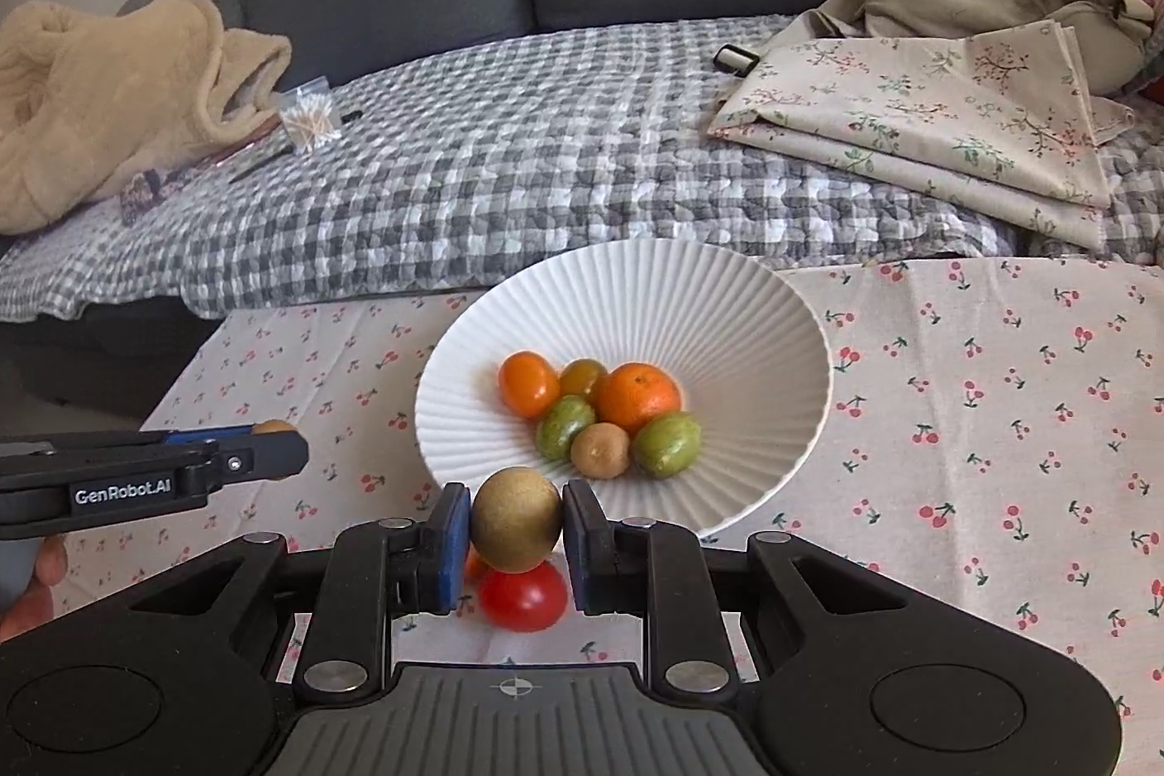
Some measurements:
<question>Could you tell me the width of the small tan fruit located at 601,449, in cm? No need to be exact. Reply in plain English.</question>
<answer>The width across the small tan fruit located at 601,449 works out to 3 centimetres.</answer>
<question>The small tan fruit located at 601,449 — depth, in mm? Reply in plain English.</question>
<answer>From the lens, the small tan fruit located at 601,449 is about 283 millimetres away.</answer>
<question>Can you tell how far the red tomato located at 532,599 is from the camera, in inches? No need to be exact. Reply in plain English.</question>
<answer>Measured from the camera, the red tomato located at 532,599 is 10 inches away.</answer>
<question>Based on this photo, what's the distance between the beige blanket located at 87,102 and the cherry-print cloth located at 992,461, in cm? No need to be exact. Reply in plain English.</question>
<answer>Between the beige blanket located at 87,102 and the cherry-print cloth located at 992,461, the distance is 140 centimetres.</answer>
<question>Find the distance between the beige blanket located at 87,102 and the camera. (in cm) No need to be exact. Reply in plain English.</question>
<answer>Relative to the camera, the beige blanket located at 87,102 sits at a depth of 93 centimetres.</answer>
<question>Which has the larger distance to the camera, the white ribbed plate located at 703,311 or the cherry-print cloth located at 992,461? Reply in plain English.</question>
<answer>When the white ribbed plate located at 703,311 and the cherry-print cloth located at 992,461 are compared by camera distance, the farther is the white ribbed plate.</answer>
